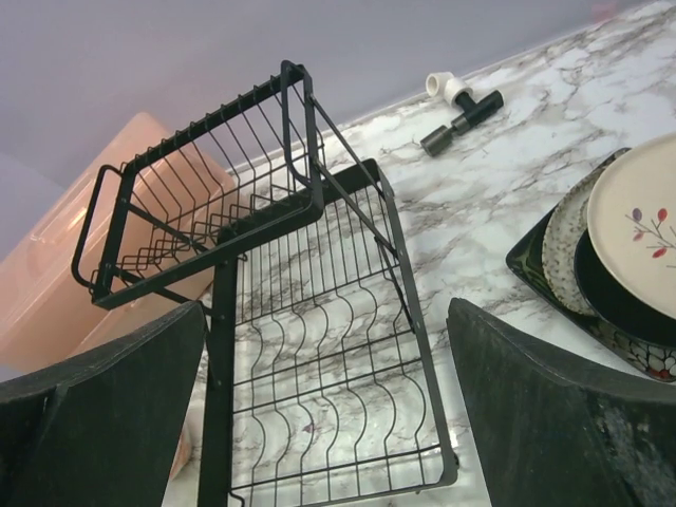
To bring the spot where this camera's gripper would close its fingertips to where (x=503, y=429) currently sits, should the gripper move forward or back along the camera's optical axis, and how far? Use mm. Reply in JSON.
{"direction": "back", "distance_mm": 51}

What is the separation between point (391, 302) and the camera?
539mm

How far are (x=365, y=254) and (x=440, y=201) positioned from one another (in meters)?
0.127

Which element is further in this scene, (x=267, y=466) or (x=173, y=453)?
(x=267, y=466)

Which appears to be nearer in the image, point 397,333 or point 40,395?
point 40,395

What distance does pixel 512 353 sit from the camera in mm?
93

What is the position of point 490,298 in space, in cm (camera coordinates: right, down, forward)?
(17.3, 4.9, 48.0)

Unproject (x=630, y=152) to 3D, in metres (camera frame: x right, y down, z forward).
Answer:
(0.295, -0.105, 0.418)

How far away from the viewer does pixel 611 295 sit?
0.375 meters

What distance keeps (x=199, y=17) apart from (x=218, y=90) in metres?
0.126

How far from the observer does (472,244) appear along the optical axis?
0.521 meters

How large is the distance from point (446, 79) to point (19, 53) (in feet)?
2.186

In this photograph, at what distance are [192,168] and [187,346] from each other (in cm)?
50.5

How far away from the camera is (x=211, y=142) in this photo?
2.615 ft

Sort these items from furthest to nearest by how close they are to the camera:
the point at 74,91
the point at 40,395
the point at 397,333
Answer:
the point at 74,91
the point at 397,333
the point at 40,395

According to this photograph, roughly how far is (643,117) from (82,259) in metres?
0.740

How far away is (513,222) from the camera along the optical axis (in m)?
0.508

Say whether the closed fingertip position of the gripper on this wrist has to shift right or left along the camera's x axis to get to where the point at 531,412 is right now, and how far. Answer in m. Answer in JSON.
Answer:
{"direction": "right", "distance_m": 0.045}

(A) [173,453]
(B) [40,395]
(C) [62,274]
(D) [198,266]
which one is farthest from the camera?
(C) [62,274]

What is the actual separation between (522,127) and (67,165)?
881 mm

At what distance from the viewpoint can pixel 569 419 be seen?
0.226 feet

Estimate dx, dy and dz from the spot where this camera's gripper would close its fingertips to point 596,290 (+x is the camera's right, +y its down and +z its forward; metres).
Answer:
(0.243, 0.013, 0.232)

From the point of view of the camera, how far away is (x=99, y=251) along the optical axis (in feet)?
1.889

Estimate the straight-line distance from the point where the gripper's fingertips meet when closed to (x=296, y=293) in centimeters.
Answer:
47.8

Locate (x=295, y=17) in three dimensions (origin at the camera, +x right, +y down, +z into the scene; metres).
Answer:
(-0.066, -0.345, 0.595)

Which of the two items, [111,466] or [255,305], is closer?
[111,466]

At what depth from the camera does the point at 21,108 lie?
0.739m
